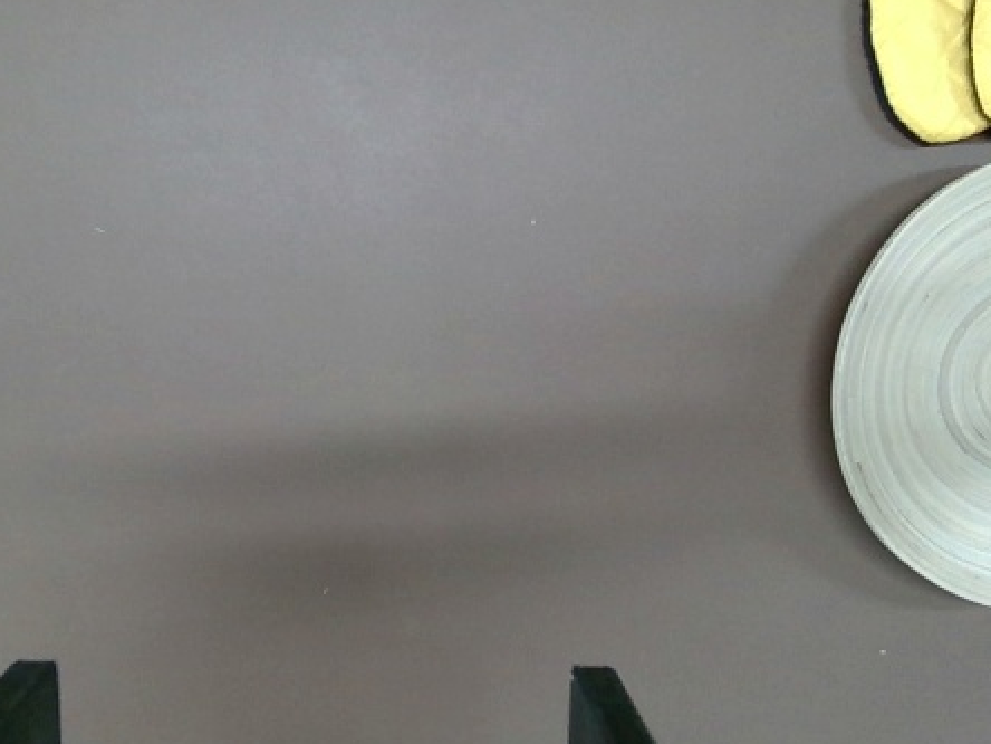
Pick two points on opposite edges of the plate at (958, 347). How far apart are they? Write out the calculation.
Real size ≈ 26.7 cm
Edge pixels: (956, 182), (956, 593)
Size in pixels = 593 - 182 = 411 px
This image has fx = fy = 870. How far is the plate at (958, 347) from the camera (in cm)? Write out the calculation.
Distance = focal length * real size / size in pixels = 870 * 26.7 / 411 = 56.5 cm
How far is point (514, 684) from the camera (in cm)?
59.0
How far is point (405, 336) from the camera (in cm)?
56.1
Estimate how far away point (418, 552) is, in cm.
57.8
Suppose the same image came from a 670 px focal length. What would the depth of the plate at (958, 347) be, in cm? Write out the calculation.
Distance = focal length * real size / size in pixels = 670 * 26.7 / 411 = 43.5 cm
